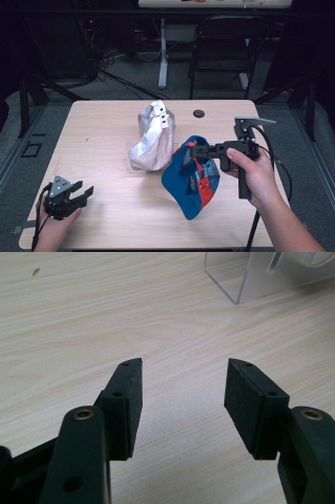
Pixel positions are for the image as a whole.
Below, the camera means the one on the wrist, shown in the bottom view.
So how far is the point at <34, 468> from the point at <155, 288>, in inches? Close to 8.2 inches.
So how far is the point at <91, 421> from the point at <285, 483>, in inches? Close to 2.5 inches.
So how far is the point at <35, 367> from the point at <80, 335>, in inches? Close to 1.8 inches.
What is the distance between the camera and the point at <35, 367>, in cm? Roughly 17.7 centimetres from the viewpoint.
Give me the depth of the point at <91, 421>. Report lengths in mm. About 70 millimetres.
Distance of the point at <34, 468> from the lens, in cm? It's roughly 6.5 centimetres from the lens.
